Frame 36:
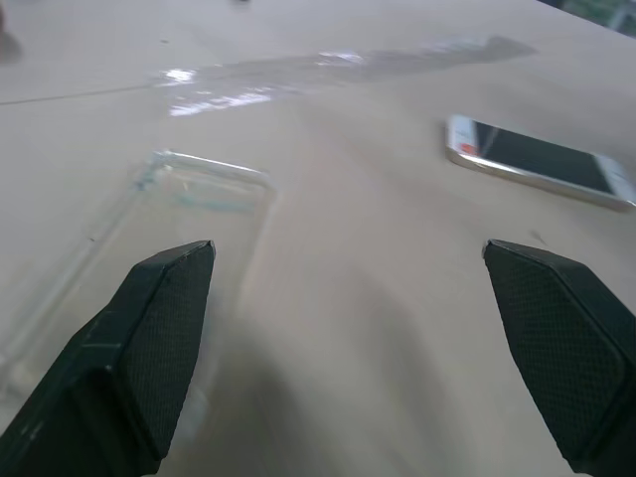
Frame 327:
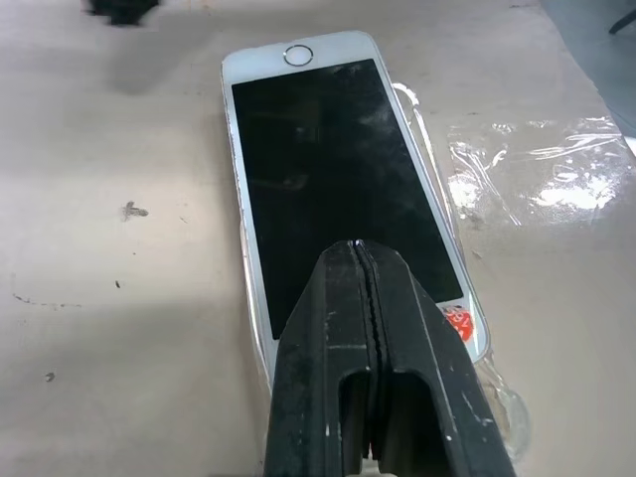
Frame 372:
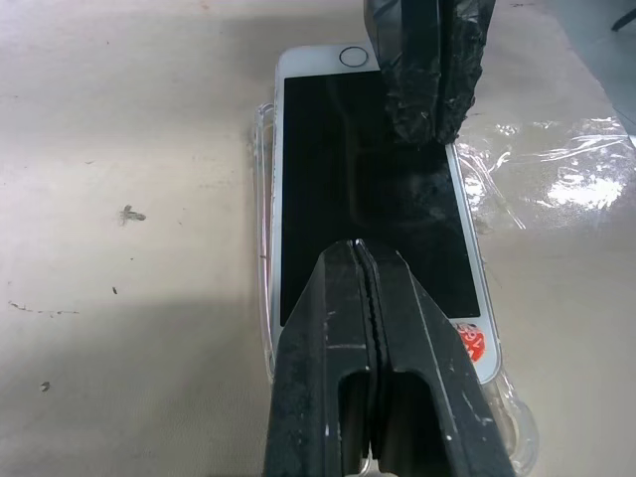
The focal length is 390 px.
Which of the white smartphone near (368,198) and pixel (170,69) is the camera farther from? pixel (170,69)
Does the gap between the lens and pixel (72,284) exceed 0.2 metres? No
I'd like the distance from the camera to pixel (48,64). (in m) 0.147
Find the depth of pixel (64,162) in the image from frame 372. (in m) 0.124
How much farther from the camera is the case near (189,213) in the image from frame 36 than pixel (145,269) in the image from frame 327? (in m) 0.067
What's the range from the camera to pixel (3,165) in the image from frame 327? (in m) 0.123
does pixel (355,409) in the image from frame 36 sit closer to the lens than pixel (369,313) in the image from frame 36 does Yes
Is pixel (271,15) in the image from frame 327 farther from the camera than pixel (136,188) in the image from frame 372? Yes
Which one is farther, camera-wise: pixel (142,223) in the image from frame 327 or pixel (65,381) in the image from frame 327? pixel (142,223) in the image from frame 327
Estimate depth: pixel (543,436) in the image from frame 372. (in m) 0.089
